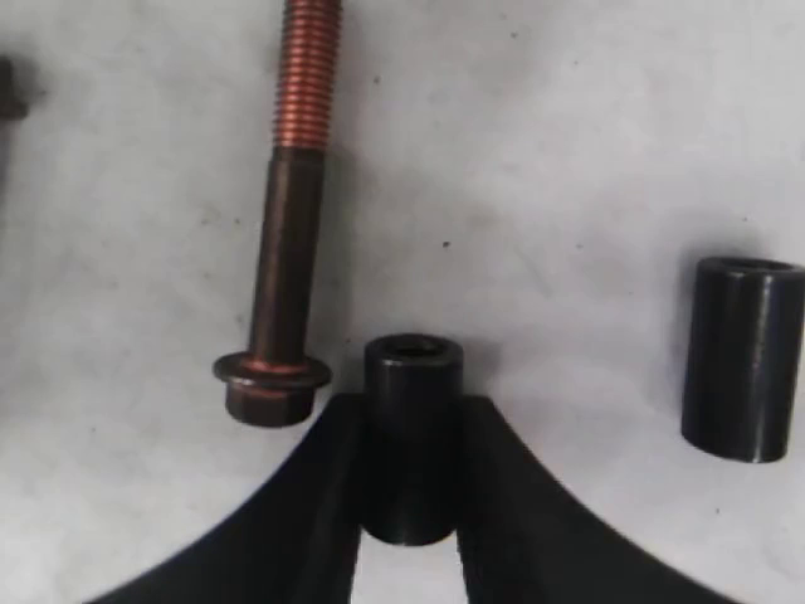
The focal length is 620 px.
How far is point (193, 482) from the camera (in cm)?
12.2
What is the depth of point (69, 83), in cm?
10.8
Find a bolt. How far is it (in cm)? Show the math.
Location: (272, 380)
Edge pixels: (270, 427), (283, 24)
Size in the image = √((283 - 270)² + (427 - 24)²) = 403 px
Actual size ≈ 6.6 cm
Distance from the camera = focal length × actual size / size in the image = 620 × 6.6 / 403 = 10.2 cm
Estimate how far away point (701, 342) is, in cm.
11.0
